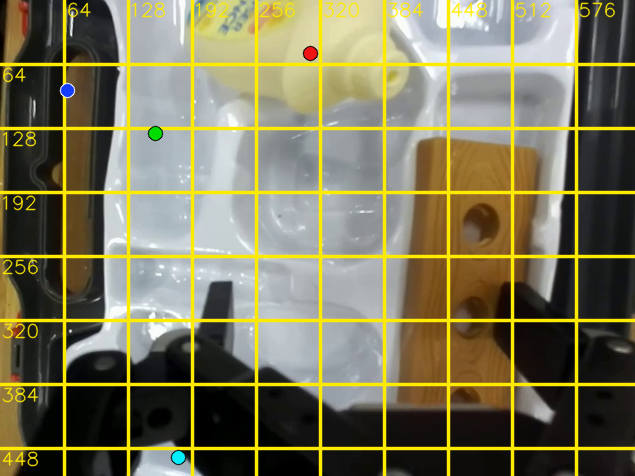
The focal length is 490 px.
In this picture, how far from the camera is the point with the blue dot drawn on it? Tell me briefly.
190 millimetres from the camera.
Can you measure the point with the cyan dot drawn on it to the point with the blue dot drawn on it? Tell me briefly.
154 millimetres or so.
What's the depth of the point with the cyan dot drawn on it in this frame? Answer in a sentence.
I'd say 186 millimetres.
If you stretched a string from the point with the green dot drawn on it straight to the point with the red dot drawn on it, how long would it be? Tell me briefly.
Best guess: 81 millimetres.
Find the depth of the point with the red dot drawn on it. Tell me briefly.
Somewhere near 130 millimetres.
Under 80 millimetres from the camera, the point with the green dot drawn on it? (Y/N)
N
